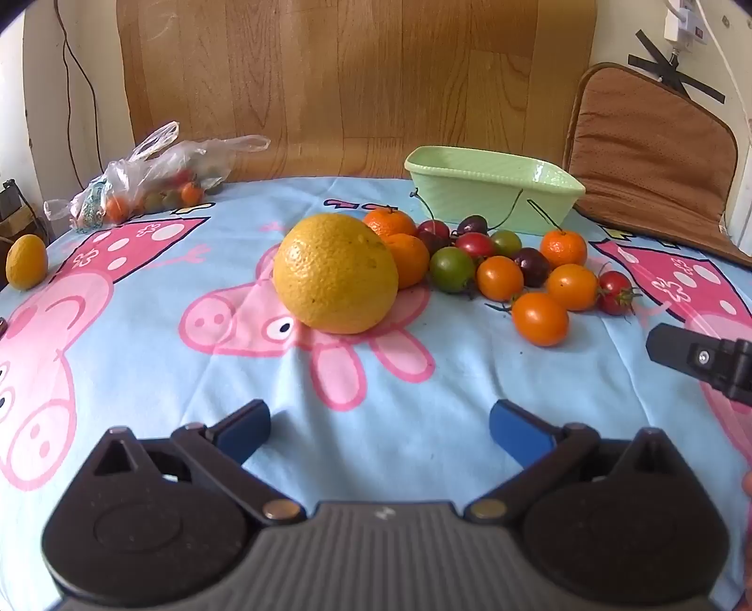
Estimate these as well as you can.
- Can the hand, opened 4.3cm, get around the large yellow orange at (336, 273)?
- nope
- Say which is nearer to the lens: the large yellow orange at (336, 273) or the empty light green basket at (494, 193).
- The large yellow orange is in front.
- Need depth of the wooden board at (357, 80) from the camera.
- Depth: 40.4cm.
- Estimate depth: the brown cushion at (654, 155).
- 38.2cm, roughly.
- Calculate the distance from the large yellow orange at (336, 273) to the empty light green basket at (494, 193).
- Somewhere around 19.6cm.
